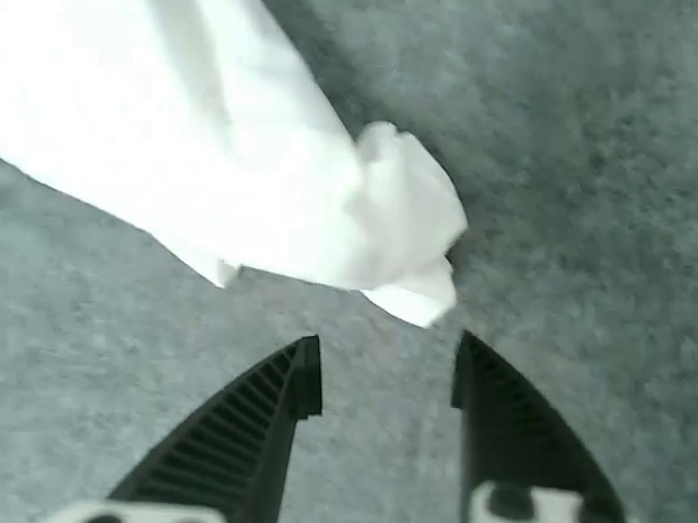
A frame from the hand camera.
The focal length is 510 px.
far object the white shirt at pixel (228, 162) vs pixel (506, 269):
pixel (506, 269)
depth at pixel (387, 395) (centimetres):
20.9
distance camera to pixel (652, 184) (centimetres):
19.4
